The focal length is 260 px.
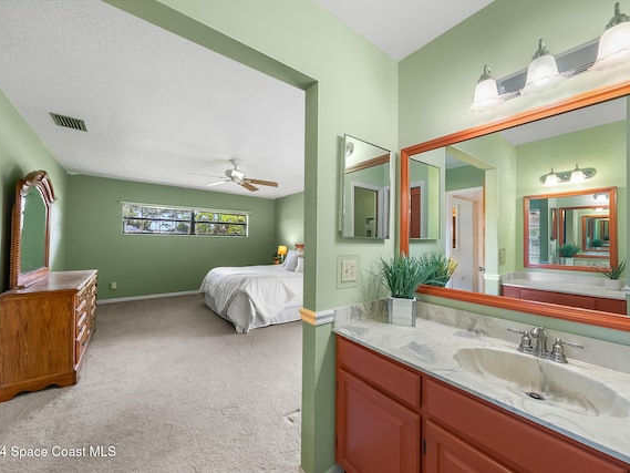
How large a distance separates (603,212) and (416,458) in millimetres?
1254

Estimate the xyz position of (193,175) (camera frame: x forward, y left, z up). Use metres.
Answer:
(4.98, 2.26, 1.13)

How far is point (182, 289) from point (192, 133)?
4080 mm

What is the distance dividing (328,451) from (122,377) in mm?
2116

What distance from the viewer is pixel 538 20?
1150mm

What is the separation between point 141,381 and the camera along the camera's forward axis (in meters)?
2.39

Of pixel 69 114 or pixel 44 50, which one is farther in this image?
pixel 69 114

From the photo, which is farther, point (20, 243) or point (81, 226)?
point (81, 226)

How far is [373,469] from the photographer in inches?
47.3

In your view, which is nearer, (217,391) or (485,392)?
(485,392)

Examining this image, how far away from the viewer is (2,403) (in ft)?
6.78

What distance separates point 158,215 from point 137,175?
102 centimetres

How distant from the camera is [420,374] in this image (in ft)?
3.34

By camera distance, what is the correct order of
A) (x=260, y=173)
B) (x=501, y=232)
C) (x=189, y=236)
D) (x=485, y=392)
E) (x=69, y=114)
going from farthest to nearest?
(x=189, y=236)
(x=260, y=173)
(x=69, y=114)
(x=501, y=232)
(x=485, y=392)

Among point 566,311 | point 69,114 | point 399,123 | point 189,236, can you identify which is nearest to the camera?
point 566,311

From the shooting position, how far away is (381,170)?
165 cm

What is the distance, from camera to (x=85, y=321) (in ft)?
9.17

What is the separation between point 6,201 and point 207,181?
3.19 metres

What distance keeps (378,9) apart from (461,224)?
4.09 feet

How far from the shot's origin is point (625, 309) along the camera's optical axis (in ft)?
3.17

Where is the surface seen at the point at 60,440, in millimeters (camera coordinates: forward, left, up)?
(1719, 1621, -1299)

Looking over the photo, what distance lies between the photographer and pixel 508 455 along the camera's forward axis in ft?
2.53

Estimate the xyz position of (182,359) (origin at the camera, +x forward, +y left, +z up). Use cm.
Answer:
(283, 140, -130)
